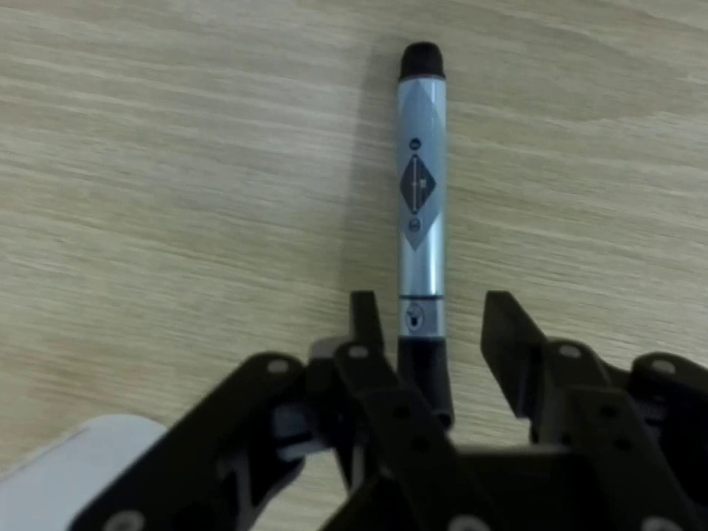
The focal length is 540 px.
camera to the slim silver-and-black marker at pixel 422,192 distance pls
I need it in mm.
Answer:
Maybe 179 mm.
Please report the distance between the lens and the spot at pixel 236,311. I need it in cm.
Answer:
19.6 cm from the camera.
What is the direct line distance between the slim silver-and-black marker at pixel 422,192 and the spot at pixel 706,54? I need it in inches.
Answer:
About 4.2 in apart.
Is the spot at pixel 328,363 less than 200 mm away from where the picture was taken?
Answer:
Yes.
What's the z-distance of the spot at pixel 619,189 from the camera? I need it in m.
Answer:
Somewhere near 0.192 m.
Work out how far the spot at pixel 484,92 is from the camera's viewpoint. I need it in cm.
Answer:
That's 18.9 cm.
